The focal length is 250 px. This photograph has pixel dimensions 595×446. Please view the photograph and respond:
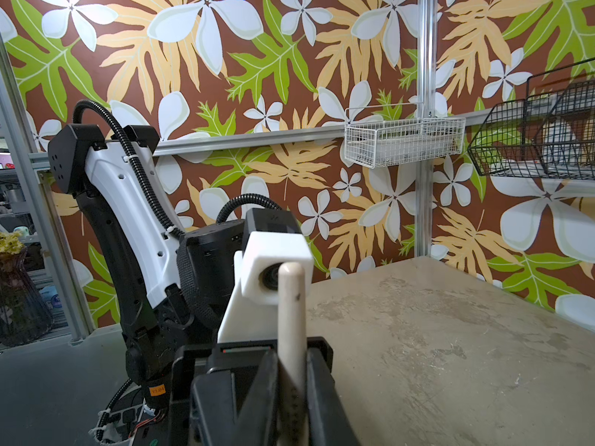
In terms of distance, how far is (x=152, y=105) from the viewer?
0.574 m

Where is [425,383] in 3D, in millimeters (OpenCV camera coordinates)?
(202, 238, 406)

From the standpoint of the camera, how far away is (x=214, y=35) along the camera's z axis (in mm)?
581

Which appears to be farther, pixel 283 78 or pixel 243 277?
pixel 283 78

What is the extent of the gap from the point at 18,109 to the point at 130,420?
607 millimetres

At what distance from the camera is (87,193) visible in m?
0.317

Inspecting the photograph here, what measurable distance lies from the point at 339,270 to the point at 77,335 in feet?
2.362

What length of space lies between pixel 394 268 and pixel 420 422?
466mm

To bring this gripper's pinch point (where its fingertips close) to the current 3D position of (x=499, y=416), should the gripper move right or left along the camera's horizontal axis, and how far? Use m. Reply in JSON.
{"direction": "right", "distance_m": 0.278}

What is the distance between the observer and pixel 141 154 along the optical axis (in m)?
0.299

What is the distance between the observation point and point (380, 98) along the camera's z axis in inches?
29.32

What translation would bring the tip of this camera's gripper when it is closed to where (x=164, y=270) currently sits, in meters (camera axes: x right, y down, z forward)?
(-0.136, -0.003, 0.164)

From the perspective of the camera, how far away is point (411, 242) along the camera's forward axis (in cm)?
89.1

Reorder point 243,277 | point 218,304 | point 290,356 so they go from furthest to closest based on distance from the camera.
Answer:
point 218,304 → point 243,277 → point 290,356

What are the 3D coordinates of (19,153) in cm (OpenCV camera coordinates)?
(-57.9, -13.5, 50.2)

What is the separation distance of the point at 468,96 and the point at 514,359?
0.578 metres

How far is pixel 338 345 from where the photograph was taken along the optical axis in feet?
1.654

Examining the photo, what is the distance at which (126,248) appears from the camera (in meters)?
0.336

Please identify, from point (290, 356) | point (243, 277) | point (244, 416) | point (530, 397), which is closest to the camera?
point (244, 416)

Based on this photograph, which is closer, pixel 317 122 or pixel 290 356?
pixel 290 356

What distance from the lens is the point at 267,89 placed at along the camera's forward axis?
2.110 feet

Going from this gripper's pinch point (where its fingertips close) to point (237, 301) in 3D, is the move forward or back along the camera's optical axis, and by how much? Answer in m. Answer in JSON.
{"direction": "forward", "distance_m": 0.049}

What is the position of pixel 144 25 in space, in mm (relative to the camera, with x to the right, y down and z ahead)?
(-338, -406, 538)

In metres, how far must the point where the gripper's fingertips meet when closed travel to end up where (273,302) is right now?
0.039

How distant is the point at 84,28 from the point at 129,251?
1.646 ft

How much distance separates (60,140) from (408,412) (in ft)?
1.861

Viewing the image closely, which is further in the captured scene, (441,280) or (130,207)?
(441,280)
